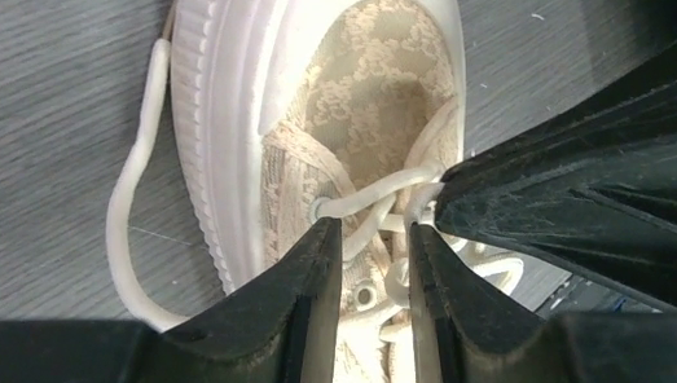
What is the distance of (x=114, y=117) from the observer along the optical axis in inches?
6.66

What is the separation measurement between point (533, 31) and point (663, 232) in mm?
161

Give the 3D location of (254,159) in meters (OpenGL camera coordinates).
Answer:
(-0.022, 0.009, -0.150)

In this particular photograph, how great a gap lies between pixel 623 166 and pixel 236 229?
102 mm

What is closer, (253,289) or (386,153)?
(253,289)

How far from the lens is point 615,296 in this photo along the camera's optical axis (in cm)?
40.2

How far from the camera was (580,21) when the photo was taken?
0.945 feet

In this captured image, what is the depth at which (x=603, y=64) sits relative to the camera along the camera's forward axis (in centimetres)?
31.3

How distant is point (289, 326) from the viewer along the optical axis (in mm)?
79

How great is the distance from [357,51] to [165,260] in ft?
0.310

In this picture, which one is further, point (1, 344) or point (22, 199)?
point (22, 199)

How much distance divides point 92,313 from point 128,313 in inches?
0.44

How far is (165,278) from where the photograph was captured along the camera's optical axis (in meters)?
0.194

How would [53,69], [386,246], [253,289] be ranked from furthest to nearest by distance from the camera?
[386,246] > [53,69] > [253,289]

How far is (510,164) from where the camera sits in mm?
133

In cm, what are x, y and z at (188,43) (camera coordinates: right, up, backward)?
(-4.1, 4.1, -15.5)

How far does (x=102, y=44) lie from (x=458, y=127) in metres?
0.114

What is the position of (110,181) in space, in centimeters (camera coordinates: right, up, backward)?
(-6.8, 0.3, -17.4)

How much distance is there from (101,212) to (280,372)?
129mm

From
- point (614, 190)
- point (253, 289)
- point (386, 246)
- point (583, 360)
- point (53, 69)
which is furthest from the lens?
point (386, 246)

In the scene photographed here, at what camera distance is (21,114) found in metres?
0.156

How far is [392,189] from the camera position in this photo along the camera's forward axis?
0.168 m
